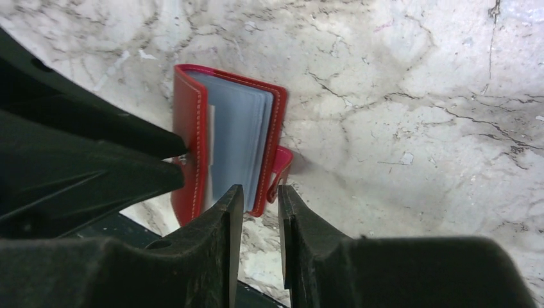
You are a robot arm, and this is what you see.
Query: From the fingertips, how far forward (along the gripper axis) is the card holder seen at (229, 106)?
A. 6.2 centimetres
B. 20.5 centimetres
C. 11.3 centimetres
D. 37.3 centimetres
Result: A
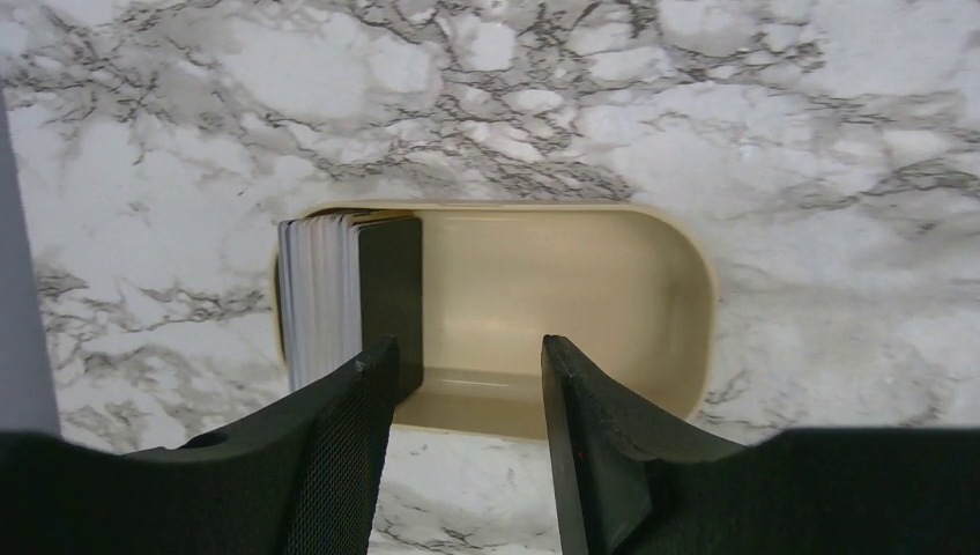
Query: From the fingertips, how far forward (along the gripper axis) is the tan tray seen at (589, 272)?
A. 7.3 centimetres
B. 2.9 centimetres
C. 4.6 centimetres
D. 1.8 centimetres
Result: A
